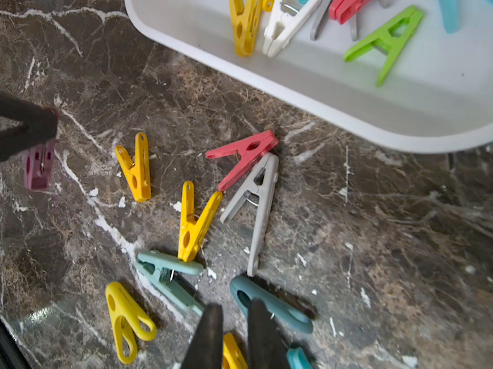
The distance from the fingertips to the storage box at (487, 80) is 17.7 centimetres.
